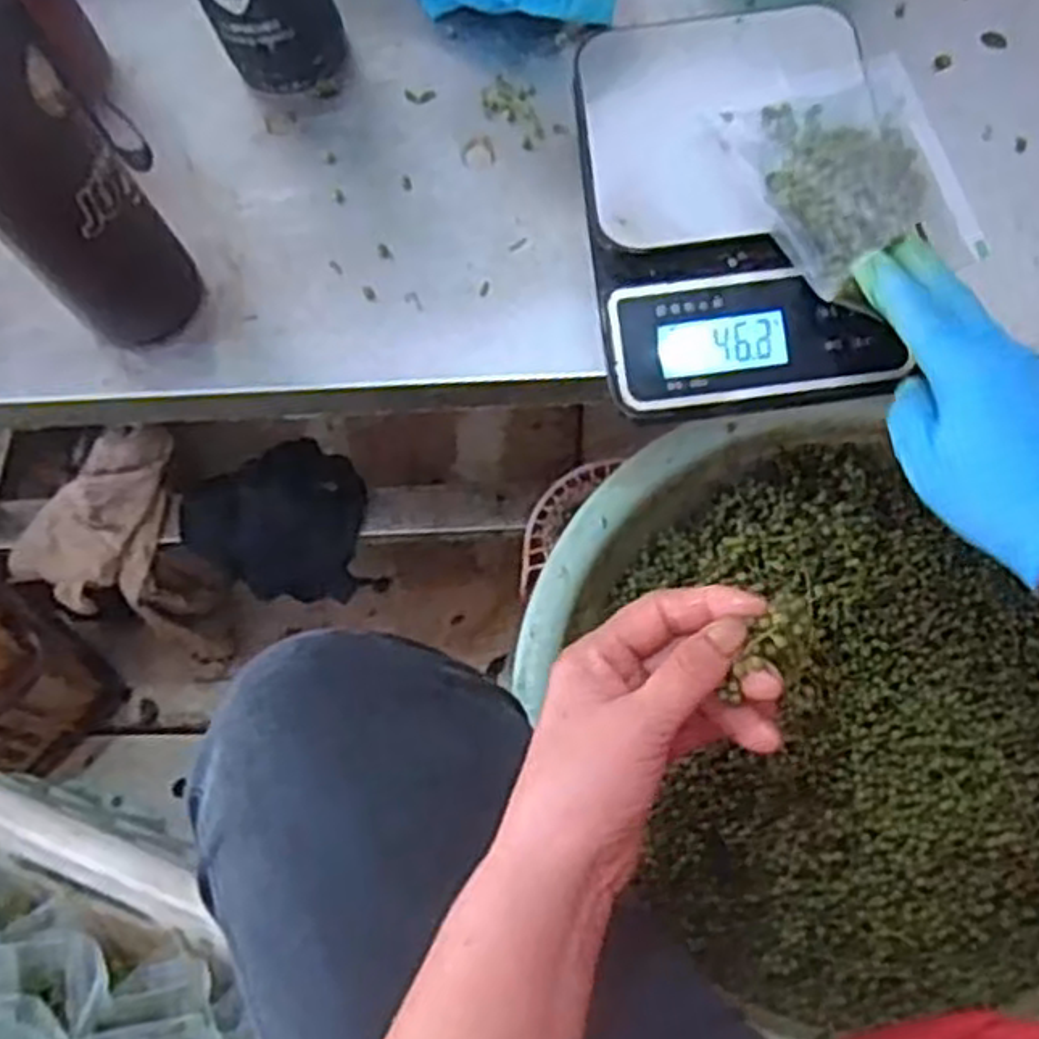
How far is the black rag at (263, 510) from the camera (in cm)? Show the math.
Opposite edges: (181, 515), (367, 515)
True size ≈ 13.8 cm
Size in pixels = 367 - 181 = 186 px
Focal length ≈ 1020 px
Depth = focal length · true size / size in pixels = 1020 · 13.8 / 186 = 75.7 cm
